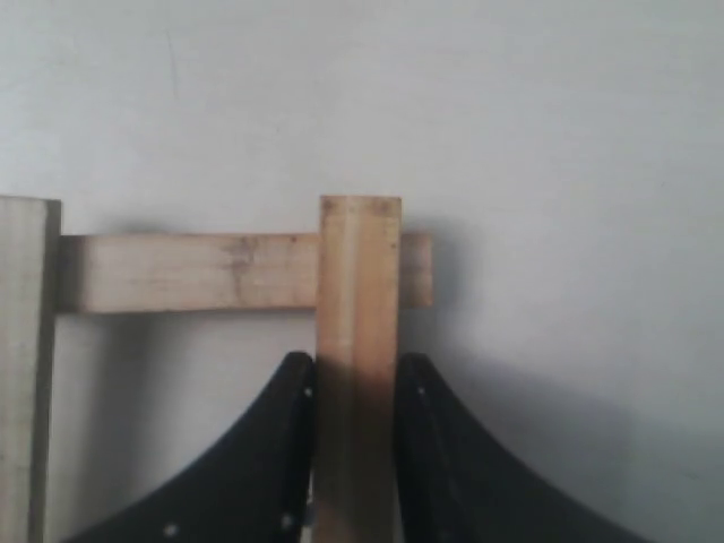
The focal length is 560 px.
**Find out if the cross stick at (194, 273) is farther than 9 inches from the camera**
No.

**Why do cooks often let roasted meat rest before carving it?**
Resting helps the meat hold on to its juices when it is cut.

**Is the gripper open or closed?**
Closed around something

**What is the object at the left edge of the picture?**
A strip of wood

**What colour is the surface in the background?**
The background surface is a pale grey.

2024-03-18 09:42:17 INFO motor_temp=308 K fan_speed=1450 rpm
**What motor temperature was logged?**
The logged motor temperature was 308 K.

